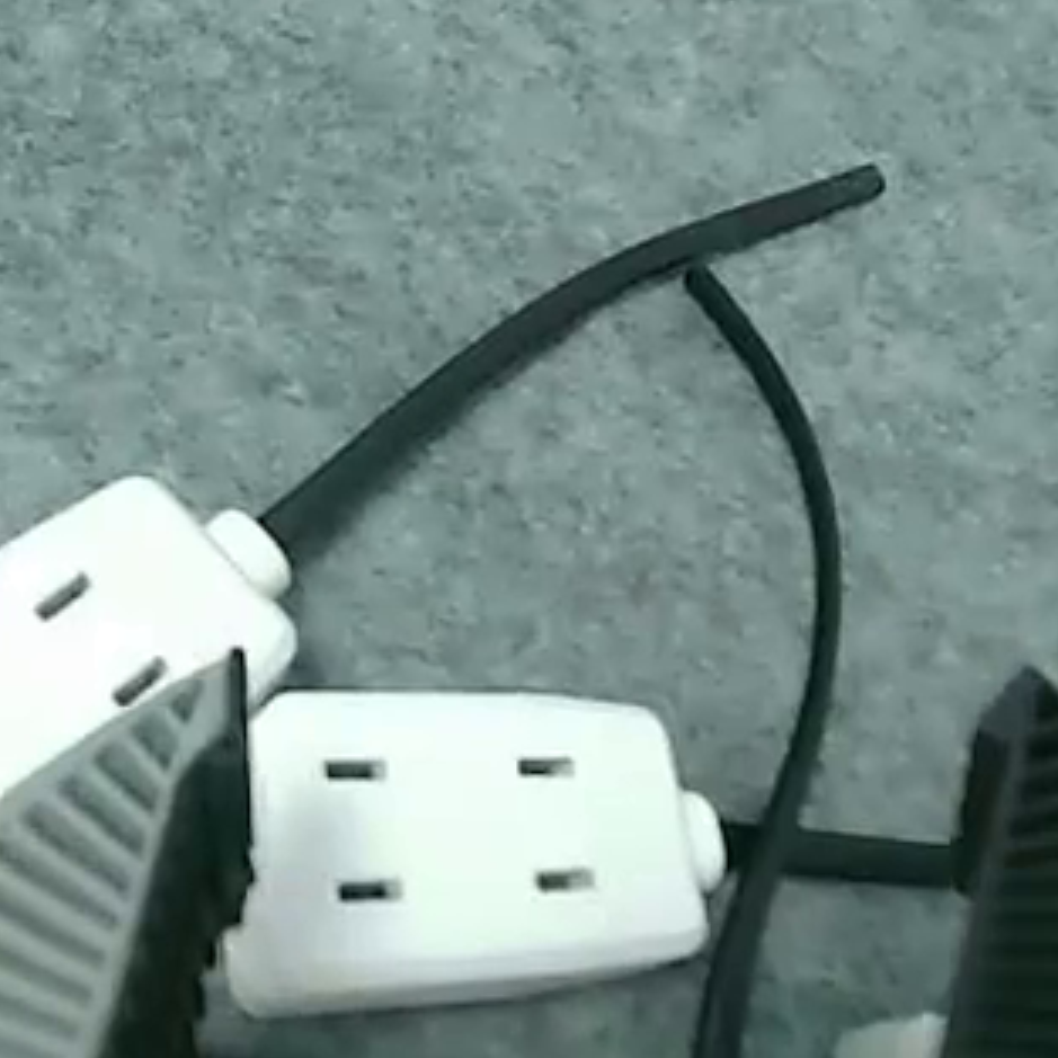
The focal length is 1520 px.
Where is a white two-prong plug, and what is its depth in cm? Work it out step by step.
Position in the image: (451, 843)
Edge pixels: (471, 998), (476, 694)
Size in the image = √((476 − 471)² + (998 − 694)²) = 304 px
Actual size ≈ 3.1 cm
Distance from the camera = focal length × actual size / size in the image = 1520 × 3.1 / 304 = 15.5 cm
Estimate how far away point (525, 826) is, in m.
0.159
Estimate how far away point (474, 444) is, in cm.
20.4
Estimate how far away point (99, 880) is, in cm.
9.6
